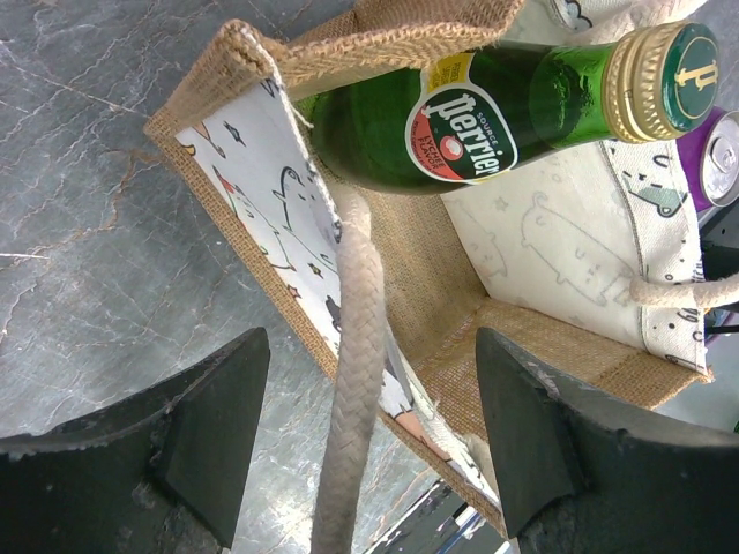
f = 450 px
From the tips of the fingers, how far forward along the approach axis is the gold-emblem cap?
2.0 centimeters
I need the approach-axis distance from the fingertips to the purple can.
13.1 centimeters
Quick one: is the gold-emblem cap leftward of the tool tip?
no
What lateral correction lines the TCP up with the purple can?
right 18.9 centimeters
